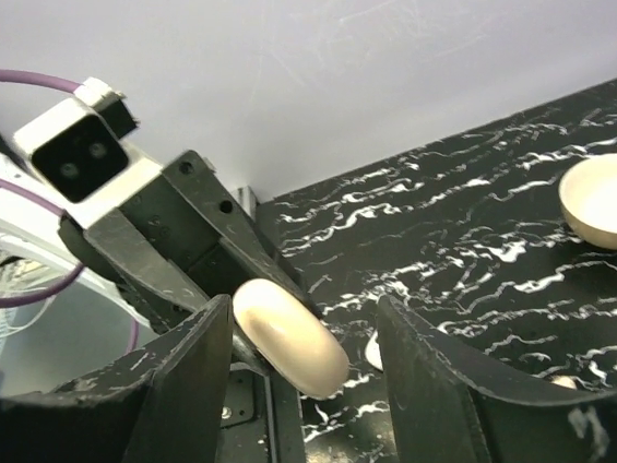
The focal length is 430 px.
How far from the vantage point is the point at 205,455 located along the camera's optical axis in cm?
10.9

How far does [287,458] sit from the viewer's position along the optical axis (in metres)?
0.454

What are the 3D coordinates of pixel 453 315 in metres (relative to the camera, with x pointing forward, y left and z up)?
(0.493, -0.169, -0.097)

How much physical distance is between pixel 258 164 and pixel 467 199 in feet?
1.128

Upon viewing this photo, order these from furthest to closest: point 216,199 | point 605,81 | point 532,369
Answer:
point 605,81 → point 532,369 → point 216,199

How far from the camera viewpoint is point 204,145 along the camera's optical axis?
0.695 metres

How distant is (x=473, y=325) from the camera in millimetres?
478

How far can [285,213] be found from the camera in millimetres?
692

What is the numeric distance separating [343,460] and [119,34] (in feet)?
1.909

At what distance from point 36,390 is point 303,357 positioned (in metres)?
0.654

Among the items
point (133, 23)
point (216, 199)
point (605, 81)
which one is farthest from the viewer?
point (605, 81)

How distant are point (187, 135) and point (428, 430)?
0.659 meters

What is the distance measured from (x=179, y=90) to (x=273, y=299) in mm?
544

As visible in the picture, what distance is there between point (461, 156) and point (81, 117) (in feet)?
1.809

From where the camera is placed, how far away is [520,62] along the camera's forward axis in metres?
0.653

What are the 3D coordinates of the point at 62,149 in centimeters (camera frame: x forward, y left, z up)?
(21.7, 12.5, 4.2)

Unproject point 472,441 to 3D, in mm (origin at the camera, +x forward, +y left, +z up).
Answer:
(61, -24, -31)

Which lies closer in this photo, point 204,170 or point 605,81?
point 204,170

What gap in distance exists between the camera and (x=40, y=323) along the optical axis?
2.351ft

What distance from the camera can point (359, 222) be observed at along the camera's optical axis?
0.629 m

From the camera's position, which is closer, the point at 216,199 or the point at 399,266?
the point at 216,199

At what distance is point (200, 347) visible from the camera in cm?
10.5

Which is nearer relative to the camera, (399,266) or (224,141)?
(399,266)
